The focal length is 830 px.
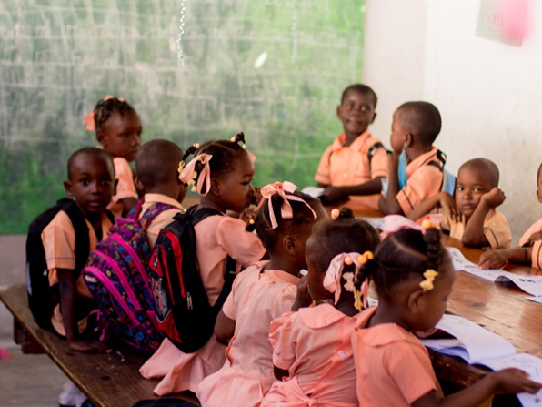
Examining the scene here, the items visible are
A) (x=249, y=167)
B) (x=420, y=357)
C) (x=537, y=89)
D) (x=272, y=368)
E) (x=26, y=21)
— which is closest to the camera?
(x=420, y=357)

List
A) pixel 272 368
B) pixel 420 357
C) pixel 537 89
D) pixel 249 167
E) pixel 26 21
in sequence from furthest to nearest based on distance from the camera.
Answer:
1. pixel 26 21
2. pixel 537 89
3. pixel 249 167
4. pixel 272 368
5. pixel 420 357

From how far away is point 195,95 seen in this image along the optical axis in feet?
18.6

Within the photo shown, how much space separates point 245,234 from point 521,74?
2237 mm

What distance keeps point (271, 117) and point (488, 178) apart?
247 centimetres

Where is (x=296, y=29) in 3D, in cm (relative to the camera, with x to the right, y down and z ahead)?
(18, -122, 582)

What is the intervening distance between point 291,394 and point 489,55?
10.1ft

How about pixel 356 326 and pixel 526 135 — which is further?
pixel 526 135

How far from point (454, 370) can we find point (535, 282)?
90cm

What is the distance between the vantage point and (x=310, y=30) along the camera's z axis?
230 inches

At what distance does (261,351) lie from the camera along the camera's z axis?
253 centimetres

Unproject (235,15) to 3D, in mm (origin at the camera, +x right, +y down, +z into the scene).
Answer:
(-246, -1281, 5674)

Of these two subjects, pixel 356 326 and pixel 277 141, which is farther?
pixel 277 141

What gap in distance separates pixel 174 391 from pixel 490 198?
1.53 metres

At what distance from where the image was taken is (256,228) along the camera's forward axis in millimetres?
2605

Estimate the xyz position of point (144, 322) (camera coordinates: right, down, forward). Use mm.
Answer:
(-498, 468, 3255)

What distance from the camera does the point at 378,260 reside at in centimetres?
199

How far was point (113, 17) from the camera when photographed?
539 cm

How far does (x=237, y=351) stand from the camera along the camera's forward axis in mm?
2579

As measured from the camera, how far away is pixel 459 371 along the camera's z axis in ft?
6.67

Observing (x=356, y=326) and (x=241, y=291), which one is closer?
(x=356, y=326)

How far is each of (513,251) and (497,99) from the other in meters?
1.74

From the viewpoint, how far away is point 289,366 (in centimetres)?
226
